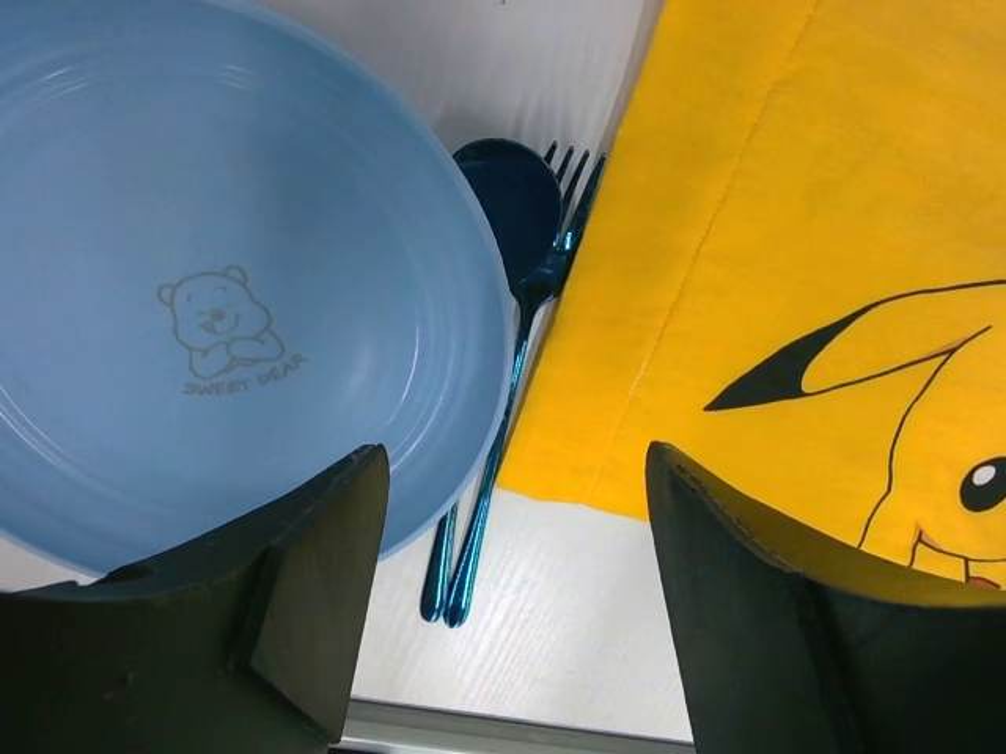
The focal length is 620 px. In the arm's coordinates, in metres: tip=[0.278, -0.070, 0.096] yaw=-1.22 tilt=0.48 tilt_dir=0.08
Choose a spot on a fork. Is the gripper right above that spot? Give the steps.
Fork: at (543, 286)
Where the gripper would land: (493, 370)
Gap right in the image ~ 0.020 m
Gap up in the image ~ 0.020 m
Image right, in the arm's axes = (cos(yaw), sin(yaw)) = (cos(-1.22), sin(-1.22)) = (0.344, -0.939)
Image up, in the arm's axes = (-sin(yaw), cos(yaw)) = (0.939, 0.344)
Move = gap right * image right + gap up * image up = 0.020 * (0.344, -0.939) + 0.020 * (0.939, 0.344) = (0.026, -0.012) m
Target = tip + move = (0.278, -0.070) + (0.026, -0.012) = (0.304, -0.082) m
Length of the move = sqrt(0.026**2 + (-0.012)**2) = 0.029 m
Lined up (within 0.02 m)? 0.029 >= 0.02, so no
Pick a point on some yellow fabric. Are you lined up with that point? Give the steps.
Yellow fabric: at (805, 176)
Where the gripper would land: (493, 370)
Gap right in the image ~ 0.110 m
Gap up in the image ~ 0.056 m
Image right, in the arm's axes = (cos(yaw), sin(yaw)) = (cos(-1.22), sin(-1.22)) = (0.344, -0.939)
Image up, in the arm's axes = (-sin(yaw), cos(yaw)) = (0.939, 0.344)
Move = gap right * image right + gap up * image up = 0.110 * (0.344, -0.939) + 0.056 * (0.939, 0.344) = (0.090, -0.084) m
Target = tip + move = (0.278, -0.070) + (0.090, -0.084) = (0.368, -0.154) m
Length of the move = sqrt(0.090**2 + (-0.084)**2) = 0.123 m
Lined up (within 0.02 m)? 0.123 >= 0.02, so no
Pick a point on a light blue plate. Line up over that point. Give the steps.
Light blue plate: at (253, 283)
Where the gripper would land: (493, 370)
Gap right in the image ~ -0.078 m
Gap up in the image ~ 0.026 m
Image right, in the arm's axes = (cos(yaw), sin(yaw)) = (cos(-1.22), sin(-1.22)) = (0.344, -0.939)
Image up, in the arm's axes = (-sin(yaw), cos(yaw)) = (0.939, 0.344)
Move = gap right * image right + gap up * image up = -0.078 * (0.344, -0.939) + 0.026 * (0.939, 0.344) = (-0.002, 0.082) m
Target = tip + move = (0.278, -0.070) + (-0.002, 0.082) = (0.276, 0.012) m
Length of the move = sqrt((-0.002)**2 + 0.082**2) = 0.082 m
Already lined up (within 0.02 m)? 0.082 >= 0.02, so no
